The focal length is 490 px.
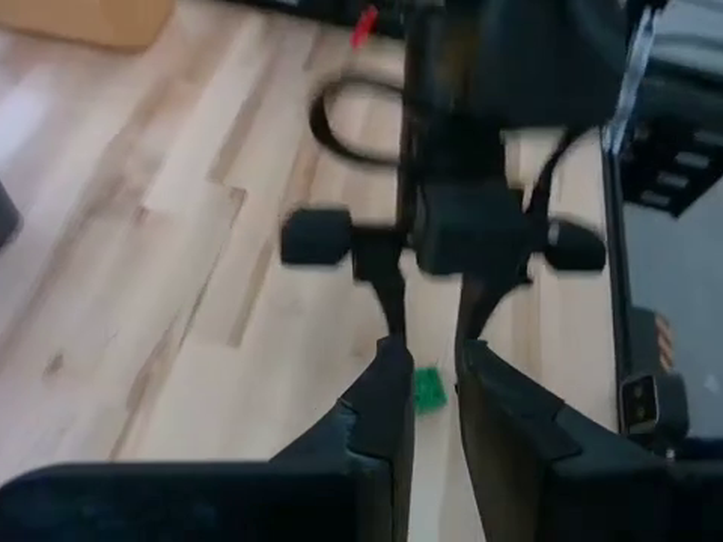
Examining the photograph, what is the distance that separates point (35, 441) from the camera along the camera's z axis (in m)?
0.353

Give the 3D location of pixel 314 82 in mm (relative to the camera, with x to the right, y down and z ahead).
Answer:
(-53, -217, 566)

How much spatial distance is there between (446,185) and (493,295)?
0.083m

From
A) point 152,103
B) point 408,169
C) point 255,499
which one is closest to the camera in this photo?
point 255,499

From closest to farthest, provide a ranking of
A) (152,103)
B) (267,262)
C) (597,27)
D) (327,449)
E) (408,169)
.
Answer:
1. (327,449)
2. (597,27)
3. (408,169)
4. (267,262)
5. (152,103)

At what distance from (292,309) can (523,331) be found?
20.3cm

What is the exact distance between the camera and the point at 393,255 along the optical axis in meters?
0.276

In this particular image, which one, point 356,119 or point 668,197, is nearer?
point 356,119

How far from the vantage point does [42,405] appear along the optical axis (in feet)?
1.200

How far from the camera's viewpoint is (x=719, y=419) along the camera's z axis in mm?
1274

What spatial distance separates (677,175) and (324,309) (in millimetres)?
575

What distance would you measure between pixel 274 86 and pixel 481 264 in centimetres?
41.5

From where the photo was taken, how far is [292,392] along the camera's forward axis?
38.4cm

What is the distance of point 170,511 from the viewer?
3.7 centimetres

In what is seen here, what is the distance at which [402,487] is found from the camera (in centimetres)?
6.9

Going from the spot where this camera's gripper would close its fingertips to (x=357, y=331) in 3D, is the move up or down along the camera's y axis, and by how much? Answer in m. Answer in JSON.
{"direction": "down", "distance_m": 0.031}

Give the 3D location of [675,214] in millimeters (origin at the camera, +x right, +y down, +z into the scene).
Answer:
(490, -88, 727)

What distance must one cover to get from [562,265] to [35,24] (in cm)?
59.8

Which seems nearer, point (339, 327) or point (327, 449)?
point (327, 449)

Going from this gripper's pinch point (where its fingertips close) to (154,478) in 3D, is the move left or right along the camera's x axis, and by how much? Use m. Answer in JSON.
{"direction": "left", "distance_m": 0.032}

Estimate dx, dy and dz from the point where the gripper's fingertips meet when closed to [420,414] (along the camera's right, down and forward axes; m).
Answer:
(0.030, 0.093, 0.273)

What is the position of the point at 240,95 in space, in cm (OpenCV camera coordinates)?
(-13.1, -19.2, 54.4)

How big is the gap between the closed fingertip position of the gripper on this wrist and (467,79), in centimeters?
12.5

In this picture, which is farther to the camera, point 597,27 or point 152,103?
point 152,103

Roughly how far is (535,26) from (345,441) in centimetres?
16.9

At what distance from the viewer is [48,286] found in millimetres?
412

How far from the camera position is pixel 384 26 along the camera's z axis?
60.8cm
